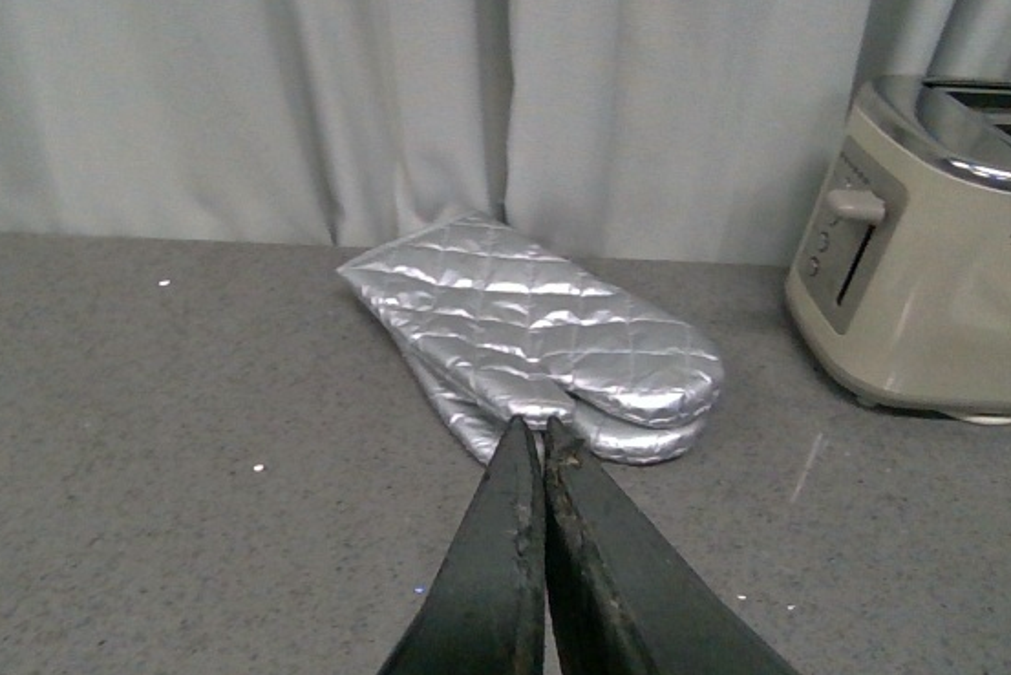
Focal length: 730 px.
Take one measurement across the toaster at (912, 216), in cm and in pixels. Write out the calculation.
Actual span ≈ 22.3 cm
Endpoints: (912, 77), (912, 408)
Apparent span = 408 - 77 = 331 px
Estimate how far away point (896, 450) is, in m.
0.467
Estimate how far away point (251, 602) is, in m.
0.366
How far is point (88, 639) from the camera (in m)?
0.347
